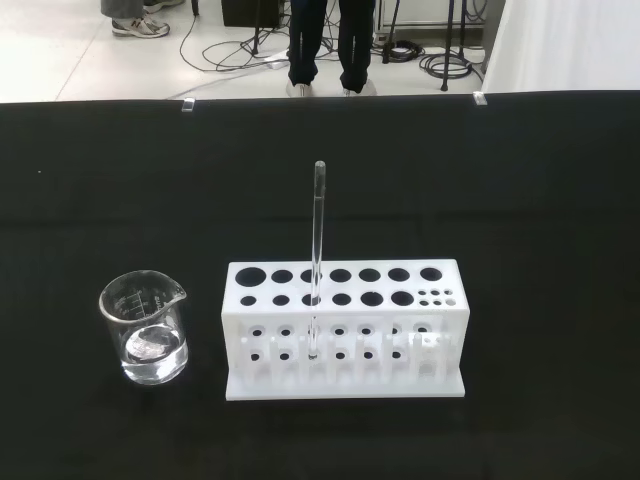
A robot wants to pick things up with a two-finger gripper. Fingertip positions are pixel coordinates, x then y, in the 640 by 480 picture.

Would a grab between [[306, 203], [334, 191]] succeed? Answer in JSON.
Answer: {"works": true}

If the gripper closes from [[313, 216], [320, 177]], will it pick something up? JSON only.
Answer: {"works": true}

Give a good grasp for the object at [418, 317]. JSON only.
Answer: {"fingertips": [[290, 194], [349, 193]]}

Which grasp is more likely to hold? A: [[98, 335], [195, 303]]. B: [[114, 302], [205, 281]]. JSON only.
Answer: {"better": "A", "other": "slips"}

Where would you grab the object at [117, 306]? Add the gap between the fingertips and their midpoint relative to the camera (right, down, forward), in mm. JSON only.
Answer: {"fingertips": [[97, 328], [194, 301]], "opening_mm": 90, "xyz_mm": [-166, 70, 580]}

